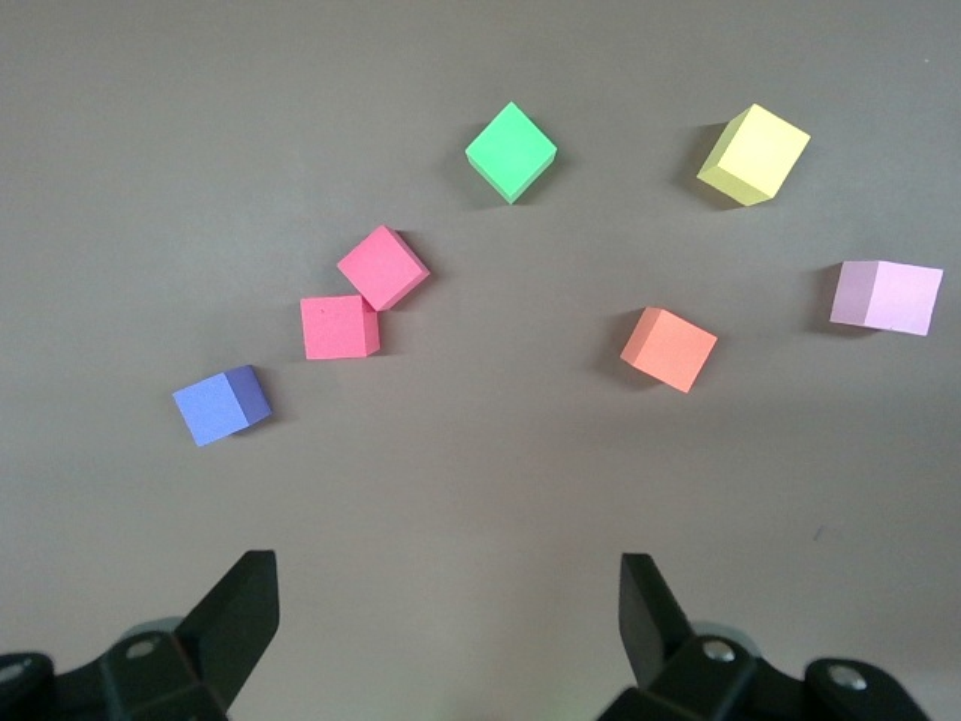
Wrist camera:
**Question:** Side offset from my fingertips to the orange block @ <668, 346>?
**Answer:** Right: 18.5cm

**Question:** how much sideways and how much vertical for the gripper to target the pink block @ <382, 266>
**Answer:** Left: 8.9cm, up: 12.3cm

**Question:** How far does the hand need to go straight ahead to be even with the pink block @ <382, 266>?
**Answer:** 40.4cm

**Question:** Along the approach direction, how far must the gripper still advance to reach the orange block @ <668, 346>?
**Answer:** 39.6cm

